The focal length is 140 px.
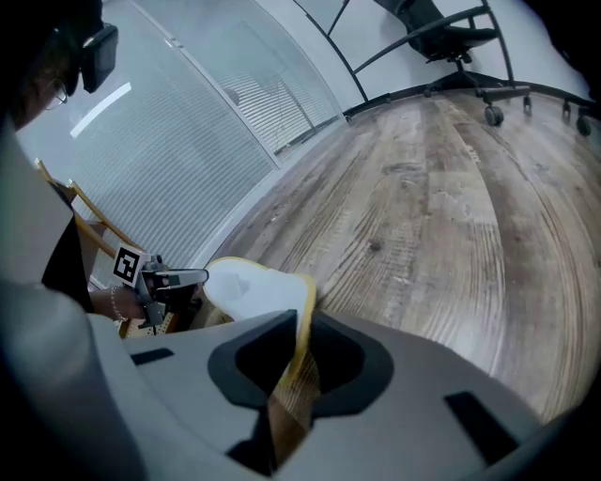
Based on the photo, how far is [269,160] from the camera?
0.67 m

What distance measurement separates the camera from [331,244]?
22.1cm

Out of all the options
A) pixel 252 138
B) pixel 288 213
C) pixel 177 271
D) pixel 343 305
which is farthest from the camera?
pixel 252 138

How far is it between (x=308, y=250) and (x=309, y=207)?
0.14 m

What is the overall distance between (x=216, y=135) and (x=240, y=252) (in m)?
0.57

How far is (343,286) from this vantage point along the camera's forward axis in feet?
0.55

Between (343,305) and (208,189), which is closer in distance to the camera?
(343,305)

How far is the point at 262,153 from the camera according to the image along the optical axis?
64.7 centimetres

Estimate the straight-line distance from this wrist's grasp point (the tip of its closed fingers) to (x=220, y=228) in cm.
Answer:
60.0

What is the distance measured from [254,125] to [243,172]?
277 mm

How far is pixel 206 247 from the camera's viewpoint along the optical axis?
1.794 ft

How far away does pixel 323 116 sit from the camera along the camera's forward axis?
848mm

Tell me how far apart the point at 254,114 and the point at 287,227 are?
0.71 m

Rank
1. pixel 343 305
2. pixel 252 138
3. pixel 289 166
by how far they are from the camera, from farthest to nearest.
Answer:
pixel 289 166
pixel 252 138
pixel 343 305

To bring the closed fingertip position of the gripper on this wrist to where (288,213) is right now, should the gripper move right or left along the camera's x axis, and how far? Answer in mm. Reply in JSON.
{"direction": "left", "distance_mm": 34}

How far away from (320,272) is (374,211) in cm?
13.0

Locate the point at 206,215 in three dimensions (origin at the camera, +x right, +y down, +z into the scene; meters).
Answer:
(-0.417, -0.109, 0.529)

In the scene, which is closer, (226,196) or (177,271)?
(177,271)

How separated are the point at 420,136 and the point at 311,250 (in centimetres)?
44.2

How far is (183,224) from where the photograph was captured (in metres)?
0.47

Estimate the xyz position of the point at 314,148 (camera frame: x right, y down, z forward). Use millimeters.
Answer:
(61, -551, 758)

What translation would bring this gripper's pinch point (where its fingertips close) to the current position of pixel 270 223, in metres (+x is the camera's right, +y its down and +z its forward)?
(-0.090, -0.106, 0.300)

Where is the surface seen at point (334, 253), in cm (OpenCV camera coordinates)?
(4.6, 1.8, 20.8)

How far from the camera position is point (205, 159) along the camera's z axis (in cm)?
49.4

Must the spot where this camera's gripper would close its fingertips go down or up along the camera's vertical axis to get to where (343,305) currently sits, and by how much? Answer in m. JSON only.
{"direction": "down", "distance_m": 0.022}

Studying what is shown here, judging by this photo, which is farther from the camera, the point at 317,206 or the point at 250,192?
the point at 250,192

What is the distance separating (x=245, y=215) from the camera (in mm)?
629
